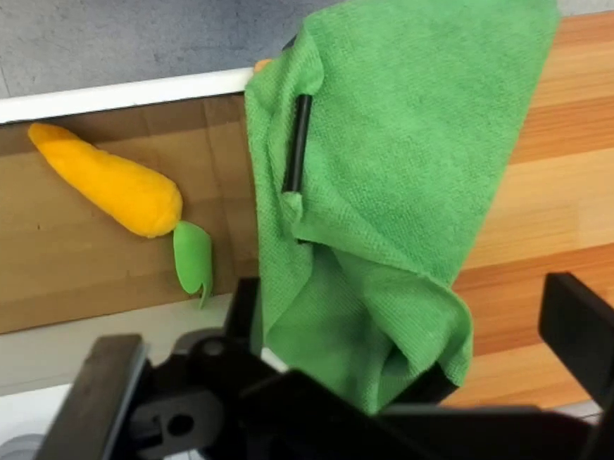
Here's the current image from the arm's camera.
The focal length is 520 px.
- point (228, 356) z distance from camera: 11.1 cm.
- lens-to-point (595, 78) distance: 30.7 cm.
- depth order point (541, 384) vs point (448, 373) - farther: Point (541, 384).
- point (91, 435) distance from viewpoint: 8.7 cm.
- distance from point (595, 78) to point (477, 423): 28.7 cm.
- depth to point (477, 423): 9.2 cm.
- sensor-to-point (331, 238) distance: 27.7 cm.
